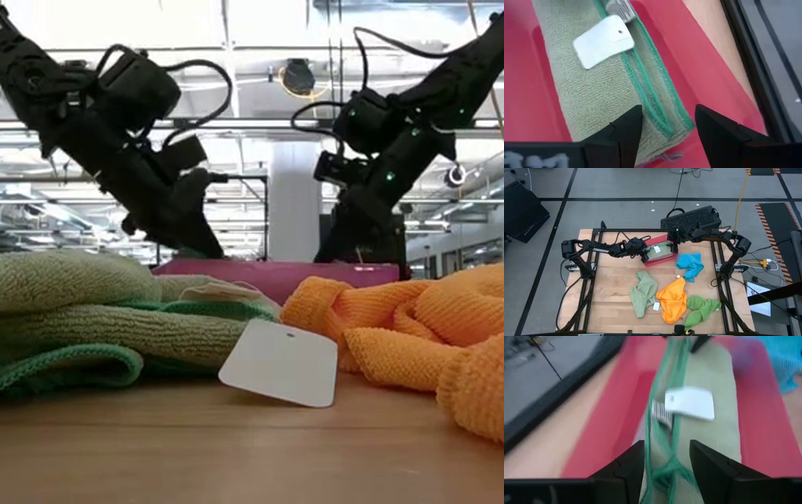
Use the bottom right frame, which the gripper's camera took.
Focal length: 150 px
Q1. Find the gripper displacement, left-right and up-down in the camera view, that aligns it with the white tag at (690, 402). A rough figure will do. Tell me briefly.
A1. Approximately 1 inch right and 1 inch up.

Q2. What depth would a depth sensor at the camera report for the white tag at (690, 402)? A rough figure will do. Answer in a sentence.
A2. The depth is 6 inches.

